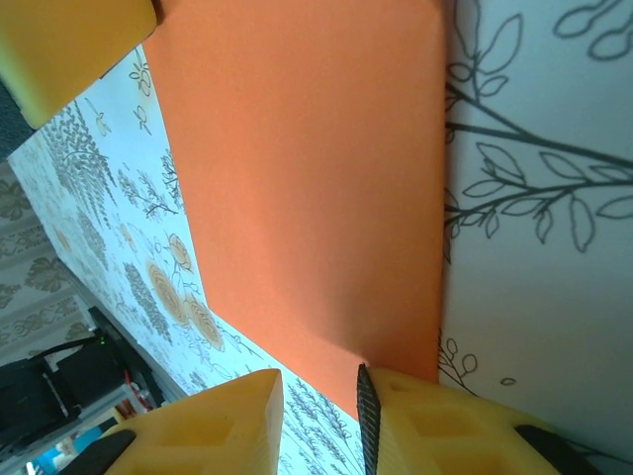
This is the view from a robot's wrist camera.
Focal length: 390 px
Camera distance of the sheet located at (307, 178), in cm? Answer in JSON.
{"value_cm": 7.9}
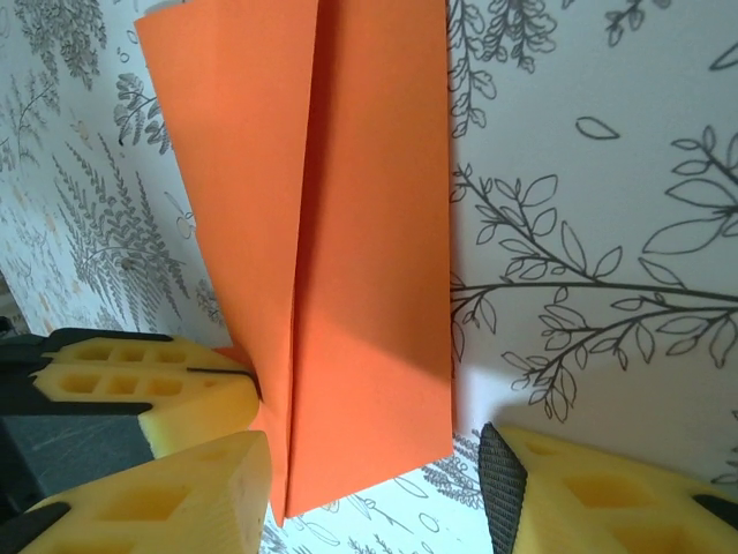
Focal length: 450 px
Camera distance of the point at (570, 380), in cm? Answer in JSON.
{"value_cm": 7.7}
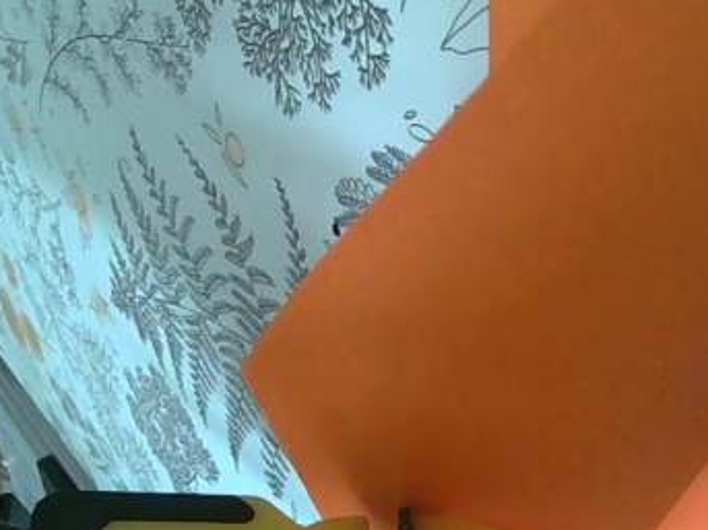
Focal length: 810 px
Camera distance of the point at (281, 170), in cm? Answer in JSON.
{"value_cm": 15.7}
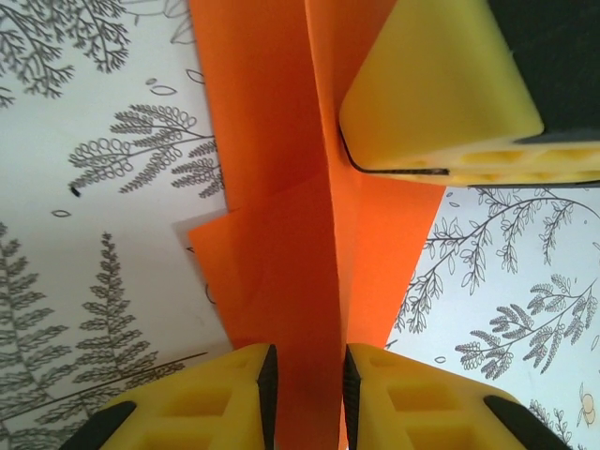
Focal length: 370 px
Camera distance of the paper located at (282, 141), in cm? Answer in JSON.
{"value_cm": 9.7}
